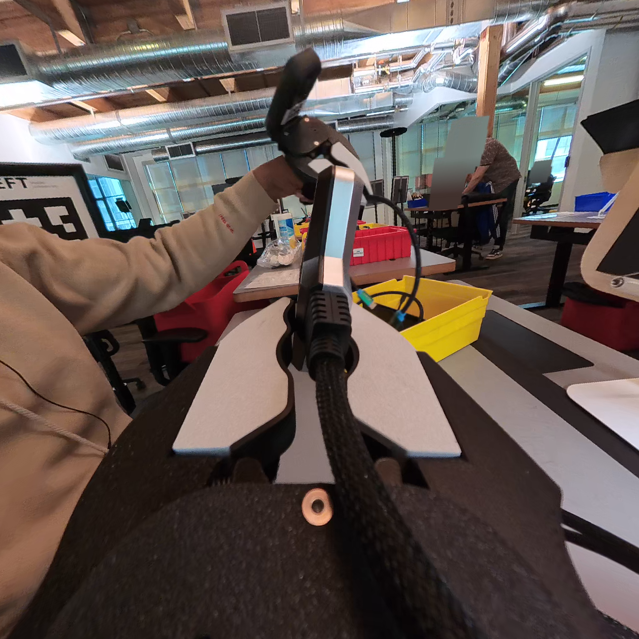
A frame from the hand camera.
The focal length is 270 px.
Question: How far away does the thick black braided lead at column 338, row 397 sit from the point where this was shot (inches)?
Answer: 2.8 in.

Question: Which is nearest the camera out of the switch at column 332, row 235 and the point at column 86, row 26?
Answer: The switch at column 332, row 235.

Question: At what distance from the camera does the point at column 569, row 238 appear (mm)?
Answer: 1708 mm.

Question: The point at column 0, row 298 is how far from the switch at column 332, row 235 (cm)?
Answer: 42.0 cm.

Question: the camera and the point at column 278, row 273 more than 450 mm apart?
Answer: Yep.

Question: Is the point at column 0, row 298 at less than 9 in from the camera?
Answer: Nope.

